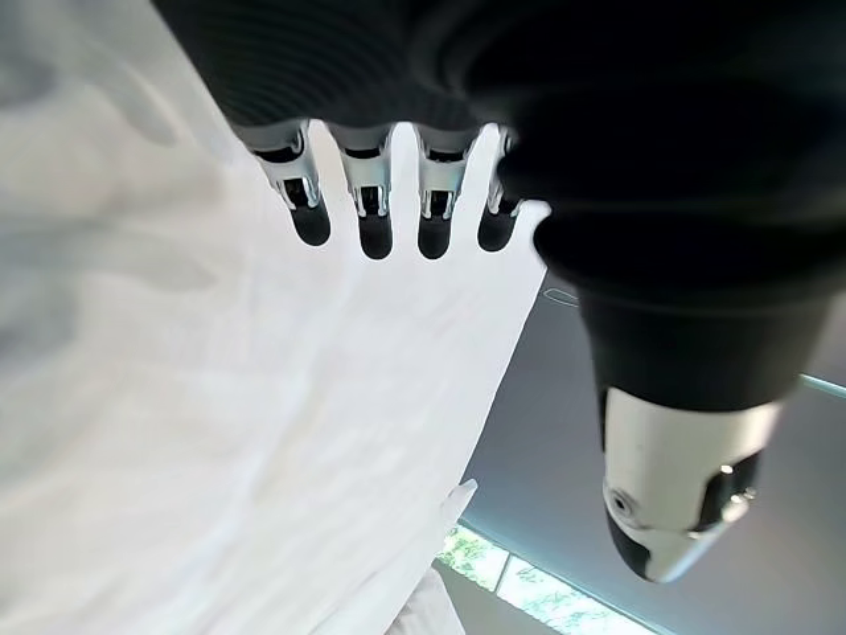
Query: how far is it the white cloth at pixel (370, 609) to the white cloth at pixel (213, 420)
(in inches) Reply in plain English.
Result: 23.9 inches
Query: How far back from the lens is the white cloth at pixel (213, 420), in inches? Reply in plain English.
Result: Roughly 9.1 inches from the viewpoint.
